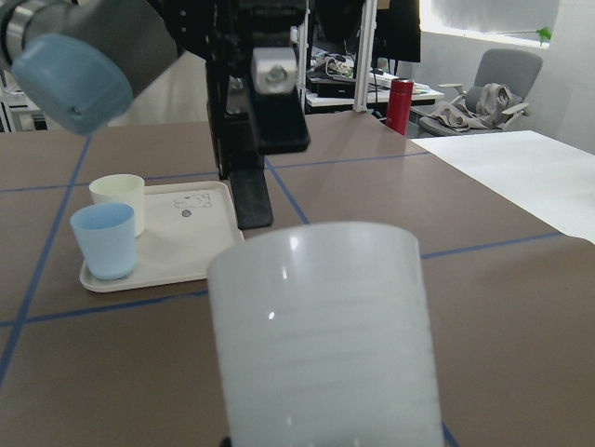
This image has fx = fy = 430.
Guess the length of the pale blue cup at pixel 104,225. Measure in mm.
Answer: Probably 101 millimetres.
